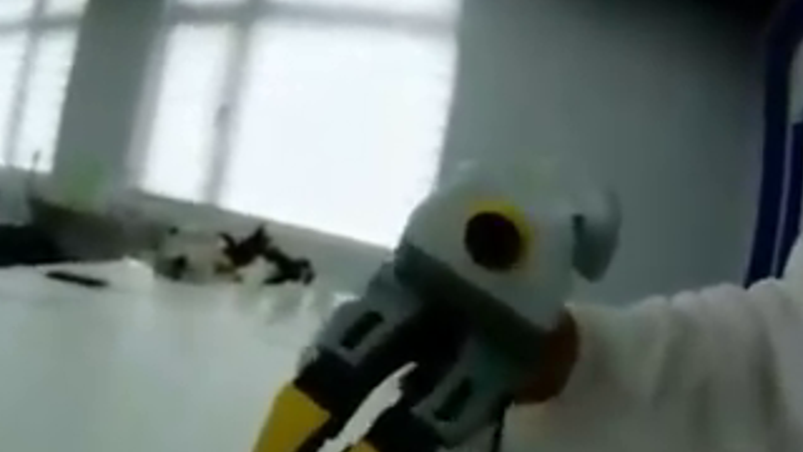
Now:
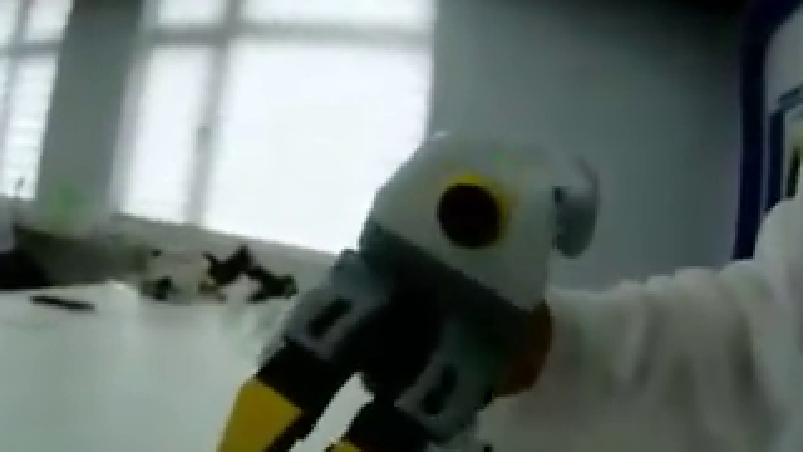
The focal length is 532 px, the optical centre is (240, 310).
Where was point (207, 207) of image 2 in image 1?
[224, 186]
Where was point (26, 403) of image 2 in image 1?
[39, 382]
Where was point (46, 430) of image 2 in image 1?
[59, 411]
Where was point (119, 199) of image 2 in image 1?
[136, 175]
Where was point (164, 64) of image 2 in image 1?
[185, 42]
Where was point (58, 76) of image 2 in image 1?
[78, 51]
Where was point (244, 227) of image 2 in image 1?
[261, 207]
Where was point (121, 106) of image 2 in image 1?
[141, 83]
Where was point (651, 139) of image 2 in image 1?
[673, 140]
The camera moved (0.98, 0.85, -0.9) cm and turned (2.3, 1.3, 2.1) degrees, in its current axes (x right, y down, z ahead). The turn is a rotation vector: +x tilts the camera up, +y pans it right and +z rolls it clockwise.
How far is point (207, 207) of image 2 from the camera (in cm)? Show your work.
Same point in image 1: (224, 186)
Lens distortion: small
Without the rotation = (224, 186) rotated by (-2.3, -1.3, -2.1) degrees = (208, 209)
Parallax in y = 209 - 207 = 2 px, too small to triangulate
Depth by eye ≈ 270.3 cm
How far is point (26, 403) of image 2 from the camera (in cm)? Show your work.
Same point in image 1: (39, 382)
Lens distortion: too large to triangulate
Depth by eye ≈ 71.1 cm
